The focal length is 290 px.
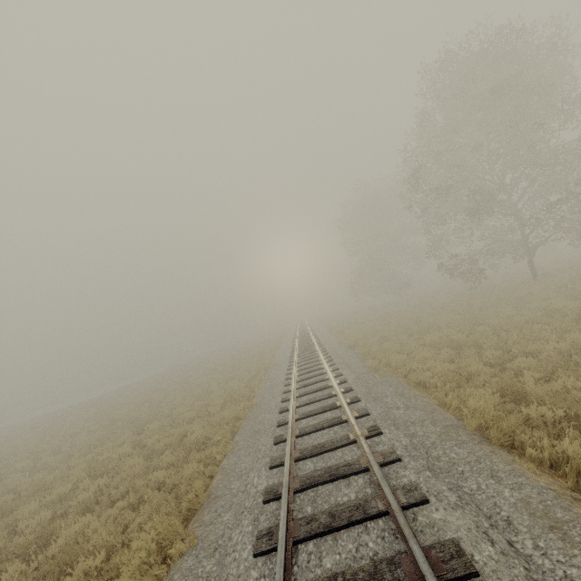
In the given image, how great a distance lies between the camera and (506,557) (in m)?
3.00

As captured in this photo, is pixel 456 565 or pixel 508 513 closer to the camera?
pixel 456 565

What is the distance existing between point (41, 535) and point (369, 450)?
777 cm

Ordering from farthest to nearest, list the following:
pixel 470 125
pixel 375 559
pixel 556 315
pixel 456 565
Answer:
pixel 470 125 > pixel 556 315 > pixel 375 559 > pixel 456 565

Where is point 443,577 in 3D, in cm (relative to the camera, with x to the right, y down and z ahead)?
(152, 286, 289)

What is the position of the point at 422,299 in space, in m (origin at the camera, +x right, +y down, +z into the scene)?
(14.44, 0.94, 31.75)

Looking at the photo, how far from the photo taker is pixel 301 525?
13.7ft

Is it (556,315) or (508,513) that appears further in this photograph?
(556,315)

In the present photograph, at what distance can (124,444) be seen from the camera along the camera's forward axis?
1227 cm

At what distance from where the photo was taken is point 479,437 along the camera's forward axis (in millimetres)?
5473

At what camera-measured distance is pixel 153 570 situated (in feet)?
15.4

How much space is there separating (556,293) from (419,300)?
1598cm

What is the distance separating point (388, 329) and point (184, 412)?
44.4ft

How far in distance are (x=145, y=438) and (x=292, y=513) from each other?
11.4 m

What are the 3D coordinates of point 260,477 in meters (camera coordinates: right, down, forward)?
(-0.62, 3.82, 5.92)

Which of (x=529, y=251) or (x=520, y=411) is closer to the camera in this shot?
(x=520, y=411)

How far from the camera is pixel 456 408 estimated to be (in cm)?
694

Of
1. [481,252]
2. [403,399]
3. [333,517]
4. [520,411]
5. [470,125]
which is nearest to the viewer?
[333,517]

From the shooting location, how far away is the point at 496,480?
416cm

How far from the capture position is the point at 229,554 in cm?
429

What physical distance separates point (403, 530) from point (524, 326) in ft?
36.7

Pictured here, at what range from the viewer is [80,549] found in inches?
218
